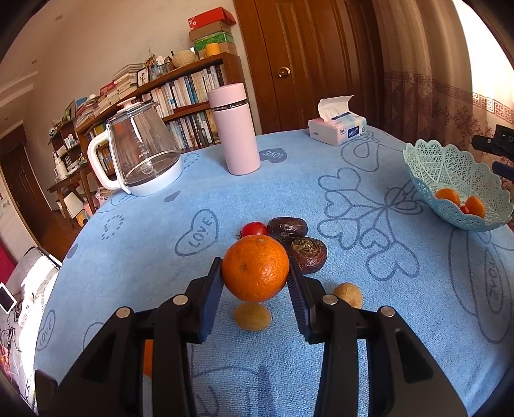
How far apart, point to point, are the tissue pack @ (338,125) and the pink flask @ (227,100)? 243 mm
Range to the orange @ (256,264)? 101 mm
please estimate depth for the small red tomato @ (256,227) 210 mm
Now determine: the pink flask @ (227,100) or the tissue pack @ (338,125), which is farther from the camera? the tissue pack
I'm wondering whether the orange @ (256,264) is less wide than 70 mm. yes
